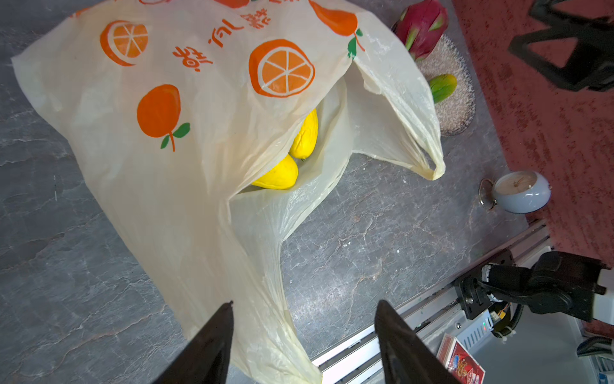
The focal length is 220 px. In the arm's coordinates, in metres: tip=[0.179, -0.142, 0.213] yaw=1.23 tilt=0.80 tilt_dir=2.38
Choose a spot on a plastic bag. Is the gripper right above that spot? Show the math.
Plastic bag: at (152, 79)
Going straight down, the gripper lands at: (276, 293)
Gap right in the picture ≈ -0.096 m
Gap up in the picture ≈ 0.152 m
Picture right, in the arm's axes = (cos(yaw), sin(yaw)) = (cos(1.23), sin(1.23)) = (0.334, 0.942)
Picture up, in the arm's axes = (-sin(yaw), cos(yaw)) = (-0.942, 0.334)
Move = gap right × picture right + gap up × picture up = -0.096 × (0.334, 0.942) + 0.152 × (-0.942, 0.334) = (-0.175, -0.040) m
New position = tip + move = (0.179, -0.142) + (-0.175, -0.040) = (0.004, -0.182) m
Distance to move = √((-0.175)² + (-0.040)²) = 0.180 m
Lined up (within 0.02 m)? 0.180 ≥ 0.02, so no
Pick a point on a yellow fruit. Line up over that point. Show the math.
Yellow fruit: at (280, 178)
Going straight down, the gripper lands at: (276, 293)
Gap right in the picture ≈ 0.033 m
Gap up in the picture ≈ 0.106 m
Picture right, in the arm's axes = (cos(yaw), sin(yaw)) = (cos(1.23), sin(1.23)) = (0.334, 0.942)
Picture up, in the arm's axes = (-sin(yaw), cos(yaw)) = (-0.942, 0.334)
Move = gap right × picture right + gap up × picture up = 0.033 × (0.334, 0.942) + 0.106 × (-0.942, 0.334) = (-0.089, 0.066) m
New position = tip + move = (0.179, -0.142) + (-0.089, 0.066) = (0.090, -0.076) m
Distance to move = √((-0.089)² + 0.066²) = 0.111 m
Lined up already (within 0.02 m)? 0.111 ≥ 0.02, so no
